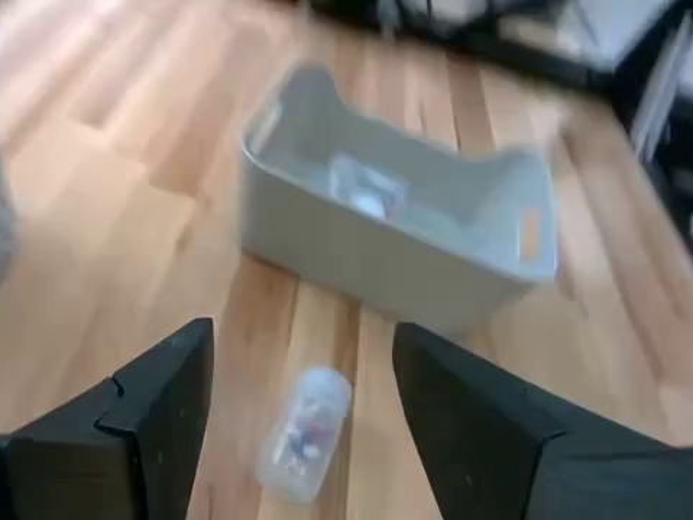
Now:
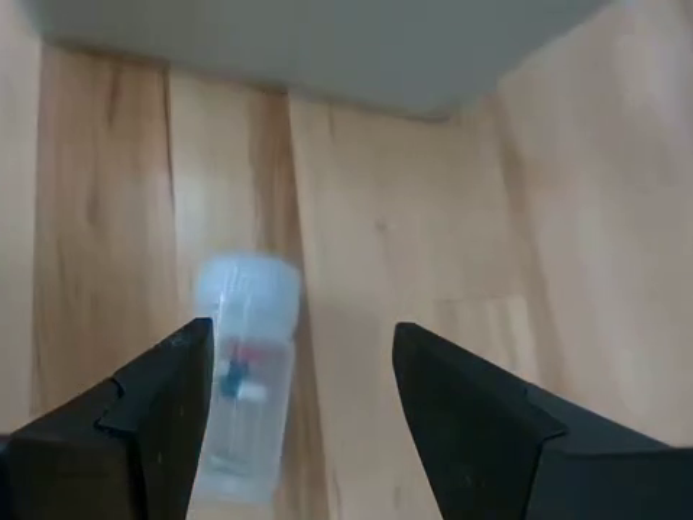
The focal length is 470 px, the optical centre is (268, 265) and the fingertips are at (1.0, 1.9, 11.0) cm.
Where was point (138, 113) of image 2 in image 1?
[280, 297]
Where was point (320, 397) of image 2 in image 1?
[350, 473]
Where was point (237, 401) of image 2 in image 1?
[301, 456]
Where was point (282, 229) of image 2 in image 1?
[345, 374]
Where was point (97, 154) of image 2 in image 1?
[255, 311]
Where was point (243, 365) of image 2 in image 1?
[308, 436]
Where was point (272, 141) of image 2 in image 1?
[348, 328]
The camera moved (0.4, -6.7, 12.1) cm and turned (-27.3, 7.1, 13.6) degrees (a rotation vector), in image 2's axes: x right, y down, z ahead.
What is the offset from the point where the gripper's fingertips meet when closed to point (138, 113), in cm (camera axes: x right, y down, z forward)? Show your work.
Same point in image 1: (280, 297)
Lens distortion: small
With the camera's turn undone = (280, 297) rotated by (27.3, -7.1, -13.6) degrees = (199, 66)
Shift in x = 199 - 138 = 61 px
Pixels from centre = 199 - 268 = -69 px
Depth = (focal length × move right - pixels from centre × move ahead) / shift = (470 × 0.4 - (-69) × 12.1) / 61 = (188 - (-834.9)) / 61 = 1022.9 / 61 = 16.8 cm
Right of the camera = (x - centre x) × depth / focal length = (138 - 268) × 16.8 / 470 = -4.6 cm
Down from the camera = (y - centre y) × depth / focal length = (113 - 265) × 16.8 / 470 = -5.4 cm
From the fingertips = (right, down, depth) - fingertips = (-4.6, -5.4, 16.8) - (1.0, 1.9, 11.0) = (-5.6, -7.3, 5.8) cm
Between the fingers? no
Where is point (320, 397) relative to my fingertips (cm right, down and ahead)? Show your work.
Same point in image 1: (350, 473)
Lens distortion: small
With the camera's turn undone = (350, 473) rotated by (27.3, -7.1, -13.6) degrees = (303, 222)
Shift in y = 222 - 397 = -175 px
Pixels from centre = 222 - 265 = -43 px
Depth = (focal length × move down - pixels from centre × move ahead) / shift = (470 × (-6.7) - (-43) × 12.1) / (-175) = (-3149 - (-520.3)) / (-175) = -2628.7 / (-175) = 15.0 cm
Right of the camera = (x - centre x) × depth / focal length = (320 - 268) × 15.0 / 470 = 1.7 cm
Down from the camera = (y - centre y) × depth / focal length = (397 - 265) × 15.0 / 470 = 4.2 cm
From the fingertips = (right, down, depth) - fingertips = (1.7, 4.2, 15.0) - (1.0, 1.9, 11.0) = (0.7, 2.3, 4.0) cm
Between the fingers? no
